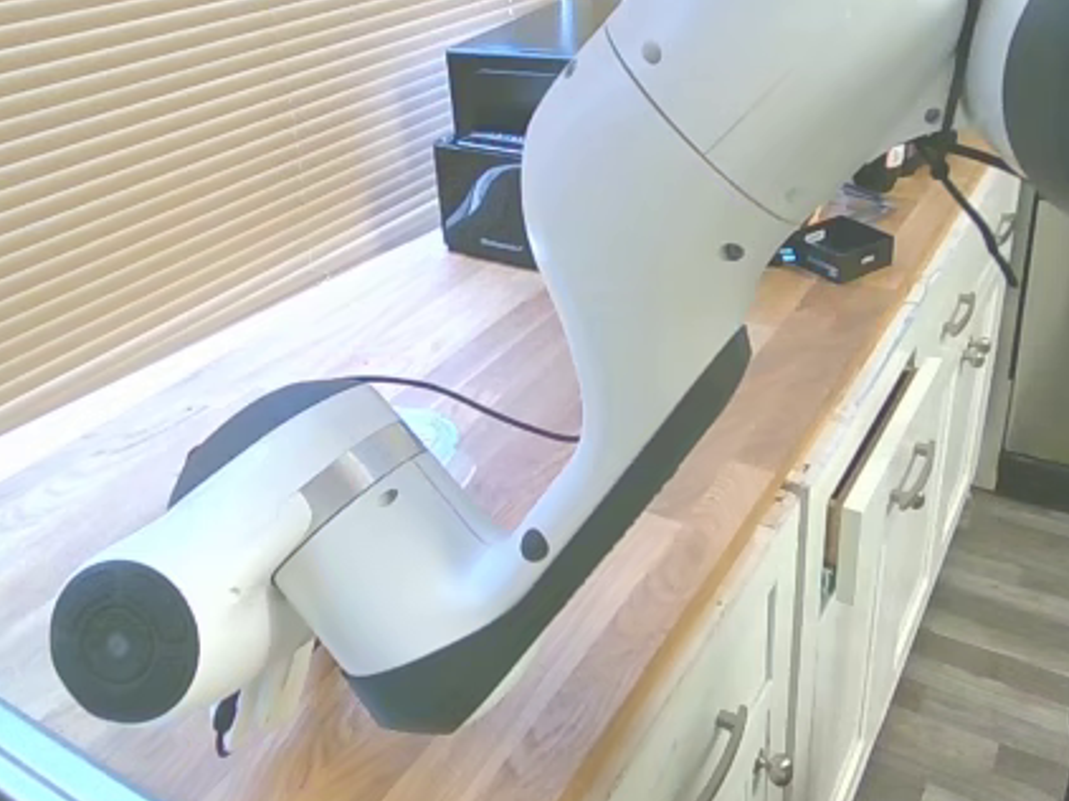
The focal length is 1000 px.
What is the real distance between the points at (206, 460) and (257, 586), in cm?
6.8
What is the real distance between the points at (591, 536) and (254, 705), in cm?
29.3
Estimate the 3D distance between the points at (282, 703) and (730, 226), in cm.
45.5
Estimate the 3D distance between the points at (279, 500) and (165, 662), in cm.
7.7
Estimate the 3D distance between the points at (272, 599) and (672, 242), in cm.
26.5
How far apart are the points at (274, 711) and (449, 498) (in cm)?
24.1
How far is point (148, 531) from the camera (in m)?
0.43
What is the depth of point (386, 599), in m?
0.44
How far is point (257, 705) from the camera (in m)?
0.58
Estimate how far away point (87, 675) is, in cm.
41.7
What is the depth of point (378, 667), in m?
0.45
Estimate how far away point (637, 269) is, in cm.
36.0
